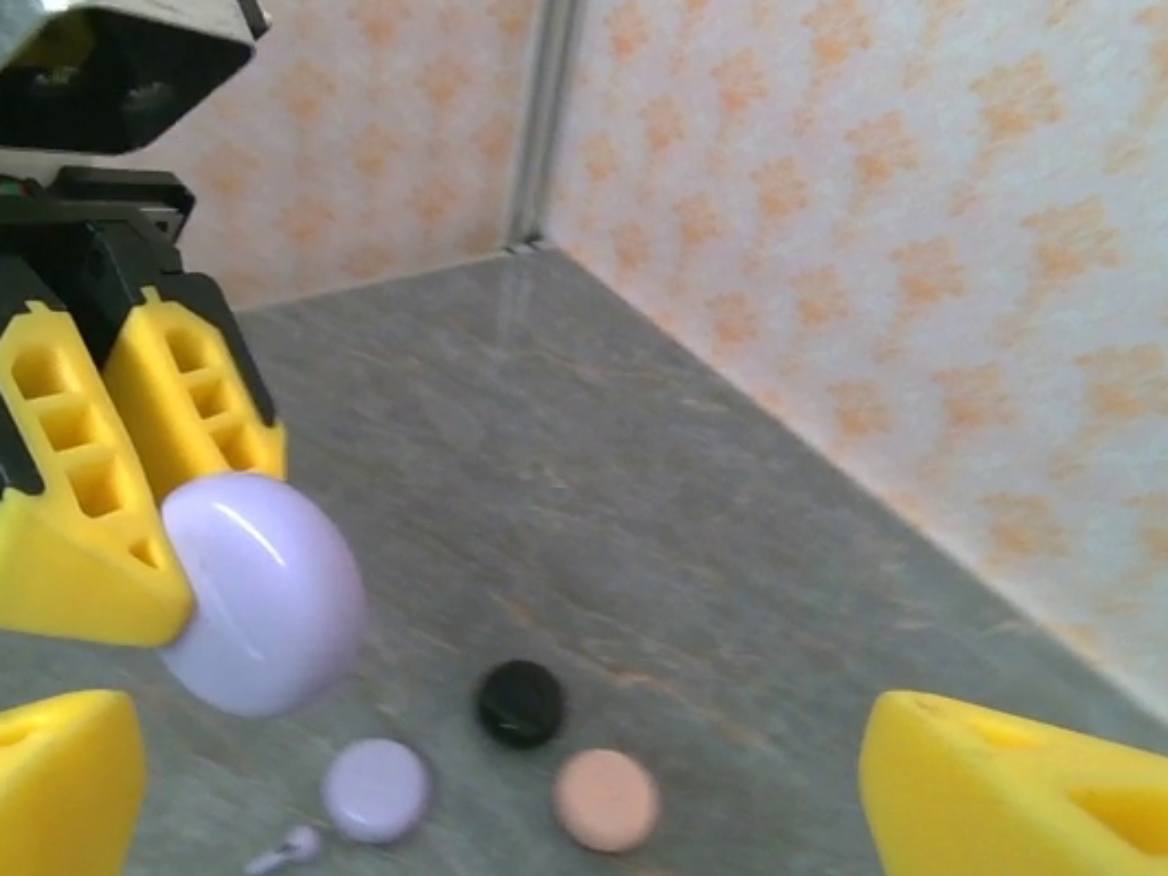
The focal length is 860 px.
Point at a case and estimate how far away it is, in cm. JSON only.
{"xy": [260, 589], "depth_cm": 15.5}
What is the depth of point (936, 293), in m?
0.607
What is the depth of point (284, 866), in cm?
39.4
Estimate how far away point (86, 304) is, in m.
0.182
